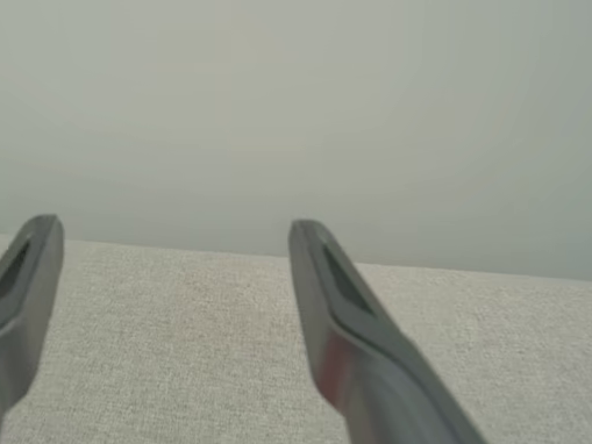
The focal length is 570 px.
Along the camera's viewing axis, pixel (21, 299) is 8.2 centimetres out.
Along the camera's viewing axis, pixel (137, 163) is 62.8 centimetres out.
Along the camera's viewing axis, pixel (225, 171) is 62.8 centimetres out.
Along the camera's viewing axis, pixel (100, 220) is 66.7 centimetres out.
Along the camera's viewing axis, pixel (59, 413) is 28.7 centimetres out.
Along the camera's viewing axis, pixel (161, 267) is 43.7 centimetres out.
